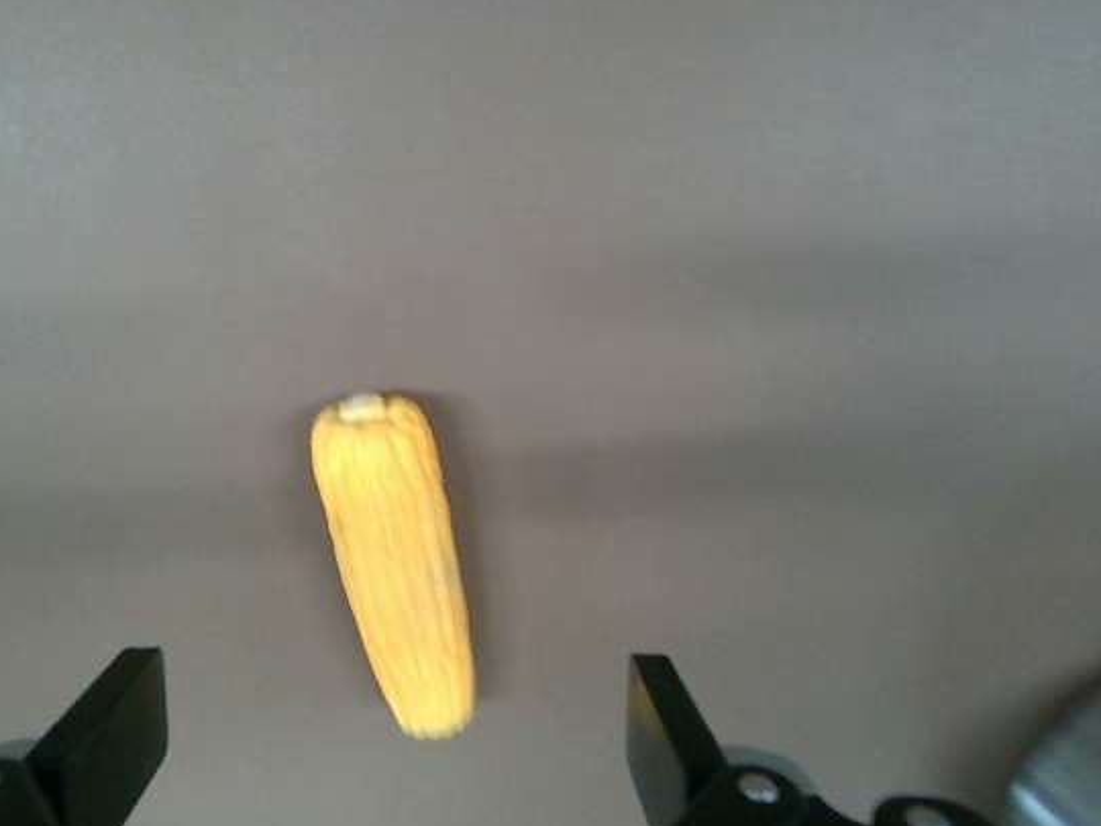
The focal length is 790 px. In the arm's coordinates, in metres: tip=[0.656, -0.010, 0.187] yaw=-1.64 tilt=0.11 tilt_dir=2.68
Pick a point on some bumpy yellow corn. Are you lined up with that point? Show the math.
Bumpy yellow corn: at (372, 441)
Spot straight below the gripper: (444, 427)
Offset right in the picture ~ -0.026 m
Offset up in the picture ~ 0.005 m
Picture right, in the arm's axes = (cos(yaw), sin(yaw)) = (cos(-1.64), sin(-1.64)) = (-0.069, -0.998)
Picture up, in the arm's axes = (-sin(yaw), cos(yaw)) = (0.998, -0.069)
Move = offset right * picture right + offset up * picture up = -0.026 * (-0.069, -0.998) + 0.005 * (0.998, -0.069) = (0.007, 0.026) m
New position = tip + move = (0.656, -0.010) + (0.007, 0.026) = (0.663, 0.016) m
Length of the move = sqrt(0.007**2 + 0.026**2) = 0.027 m
Lined up (within 0.02 m)? 0.027 >= 0.02, so no
